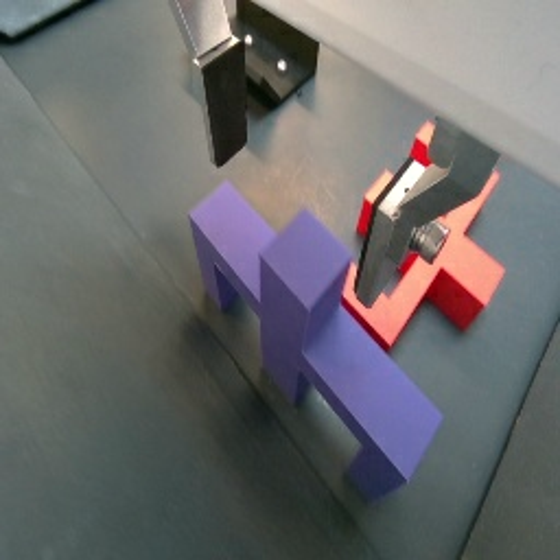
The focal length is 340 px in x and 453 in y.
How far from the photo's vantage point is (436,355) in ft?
0.793

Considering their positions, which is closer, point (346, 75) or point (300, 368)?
point (300, 368)

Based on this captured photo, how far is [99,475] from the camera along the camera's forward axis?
0.130 m

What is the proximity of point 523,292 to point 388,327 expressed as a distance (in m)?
0.131

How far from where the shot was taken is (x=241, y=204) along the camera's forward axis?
0.206 m

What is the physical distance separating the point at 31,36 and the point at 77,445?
0.423m

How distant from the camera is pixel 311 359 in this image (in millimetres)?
167

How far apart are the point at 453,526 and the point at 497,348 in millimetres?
101

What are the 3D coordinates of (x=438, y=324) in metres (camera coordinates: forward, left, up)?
(0.251, -0.122, -0.025)

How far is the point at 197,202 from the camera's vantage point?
0.296m

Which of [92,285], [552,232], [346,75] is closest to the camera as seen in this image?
[92,285]

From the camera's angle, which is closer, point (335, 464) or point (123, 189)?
point (335, 464)

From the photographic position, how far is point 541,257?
27.6 cm

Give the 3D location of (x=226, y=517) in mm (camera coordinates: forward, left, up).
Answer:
(147, 20, -77)

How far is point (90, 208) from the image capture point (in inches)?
10.11

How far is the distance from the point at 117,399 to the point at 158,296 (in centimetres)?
7.8

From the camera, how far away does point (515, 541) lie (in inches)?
6.95

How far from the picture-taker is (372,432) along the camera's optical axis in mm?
153

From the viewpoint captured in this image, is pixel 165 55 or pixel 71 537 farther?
pixel 165 55

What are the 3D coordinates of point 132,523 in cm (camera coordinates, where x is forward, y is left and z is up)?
(12.5, 5.2, -6.8)

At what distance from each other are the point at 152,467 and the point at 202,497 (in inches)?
0.93

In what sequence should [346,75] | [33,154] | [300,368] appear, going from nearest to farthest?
1. [300,368]
2. [33,154]
3. [346,75]

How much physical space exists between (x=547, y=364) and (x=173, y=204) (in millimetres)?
294
